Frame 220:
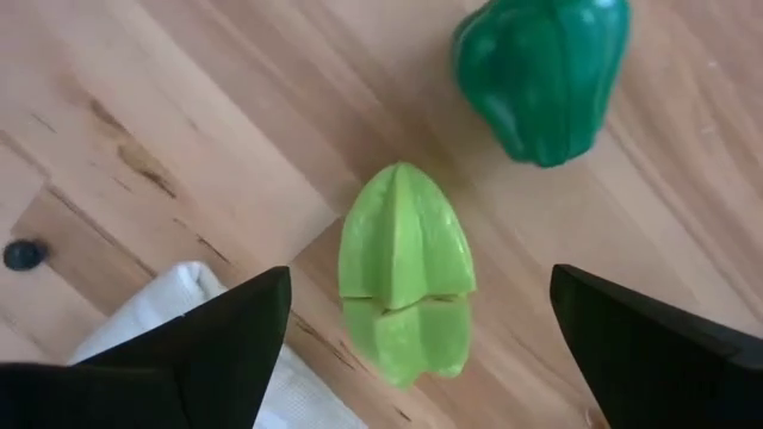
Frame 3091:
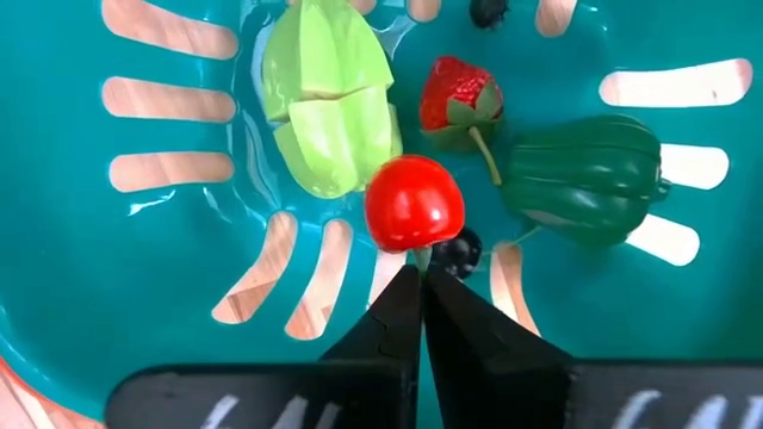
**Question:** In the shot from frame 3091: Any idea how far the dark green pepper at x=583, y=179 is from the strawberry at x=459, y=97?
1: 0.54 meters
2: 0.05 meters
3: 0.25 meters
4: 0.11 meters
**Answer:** 2: 0.05 meters

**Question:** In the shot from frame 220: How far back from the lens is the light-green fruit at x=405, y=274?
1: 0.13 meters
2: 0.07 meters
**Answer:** 1: 0.13 meters

